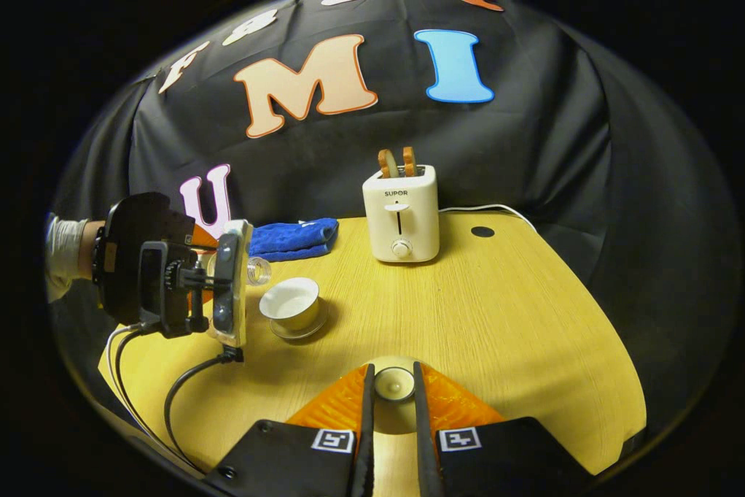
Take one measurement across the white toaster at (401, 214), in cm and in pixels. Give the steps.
True size ≈ 12.2 cm
Edges: (366, 217), (438, 211)
Size in pixels = √((438 − 366)² + (217 − 211)²) = 72 px
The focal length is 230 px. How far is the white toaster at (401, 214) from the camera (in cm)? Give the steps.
Depth = focal length × true size / size in pixels = 230 × 12.2 / 72 = 39.0 cm
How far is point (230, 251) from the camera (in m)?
0.164
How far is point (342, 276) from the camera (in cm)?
42.2
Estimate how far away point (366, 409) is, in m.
0.091
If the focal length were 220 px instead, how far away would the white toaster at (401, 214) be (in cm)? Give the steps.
Depth = focal length × true size / size in pixels = 220 × 12.2 / 72 = 37.3 cm
